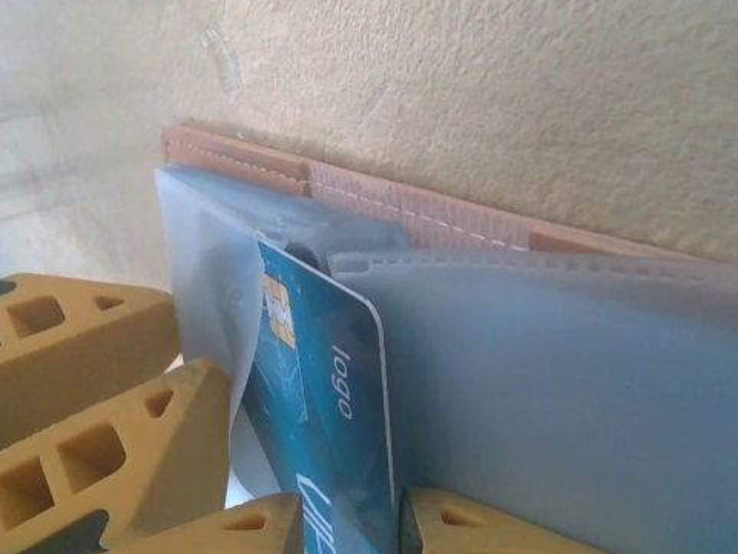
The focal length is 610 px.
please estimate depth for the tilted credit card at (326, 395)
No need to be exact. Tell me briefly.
The tilted credit card at (326, 395) lies at roughly 9 centimetres from the camera.
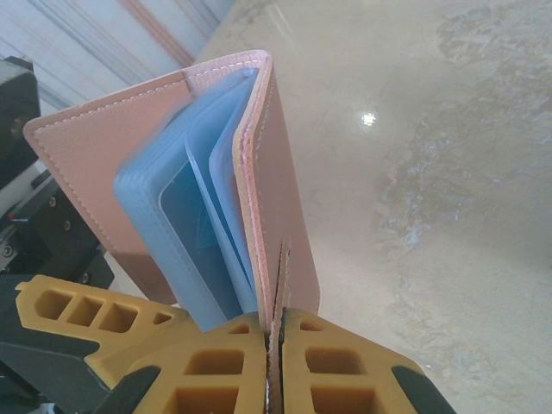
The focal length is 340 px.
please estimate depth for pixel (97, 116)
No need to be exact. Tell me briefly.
Pixel (97, 116) lies at roughly 12 centimetres from the camera.
